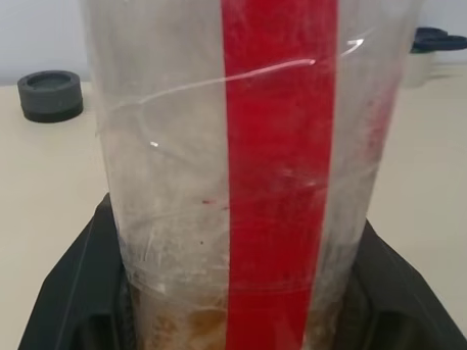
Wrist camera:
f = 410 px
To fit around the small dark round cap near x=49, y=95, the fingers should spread 6.6 cm.
